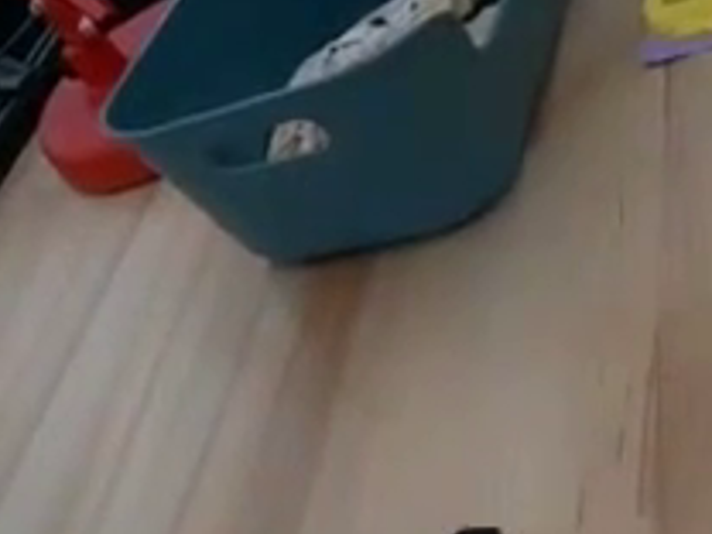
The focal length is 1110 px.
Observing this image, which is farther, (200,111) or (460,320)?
(200,111)

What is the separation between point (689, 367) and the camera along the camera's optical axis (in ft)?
0.982

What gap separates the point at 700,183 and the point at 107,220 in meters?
0.304

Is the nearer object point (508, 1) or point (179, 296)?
point (508, 1)

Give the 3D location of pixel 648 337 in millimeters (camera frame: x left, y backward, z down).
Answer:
(-86, -316, 20)

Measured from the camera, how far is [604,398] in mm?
308

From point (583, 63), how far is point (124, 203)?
237 millimetres

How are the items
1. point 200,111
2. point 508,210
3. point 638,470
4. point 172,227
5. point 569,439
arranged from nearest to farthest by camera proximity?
1. point 638,470
2. point 569,439
3. point 508,210
4. point 200,111
5. point 172,227

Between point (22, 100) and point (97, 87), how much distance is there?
0.360 ft

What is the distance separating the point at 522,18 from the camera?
16.08 inches

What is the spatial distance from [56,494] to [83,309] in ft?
0.365

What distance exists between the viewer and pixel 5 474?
0.441m

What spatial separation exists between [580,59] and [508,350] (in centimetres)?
15.4

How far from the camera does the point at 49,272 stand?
21.57 inches

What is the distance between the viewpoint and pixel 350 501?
33.2cm

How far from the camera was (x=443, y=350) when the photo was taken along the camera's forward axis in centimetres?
35.9

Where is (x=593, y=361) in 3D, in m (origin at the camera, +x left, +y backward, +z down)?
(-0.070, -0.321, 0.028)

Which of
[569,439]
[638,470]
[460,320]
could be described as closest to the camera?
[638,470]

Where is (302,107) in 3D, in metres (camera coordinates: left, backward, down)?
(0.015, -0.365, -0.050)

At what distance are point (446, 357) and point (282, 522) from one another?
73 millimetres

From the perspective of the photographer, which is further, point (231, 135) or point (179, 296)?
point (179, 296)

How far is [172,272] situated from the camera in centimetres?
48.9

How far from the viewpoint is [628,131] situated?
1.291 ft
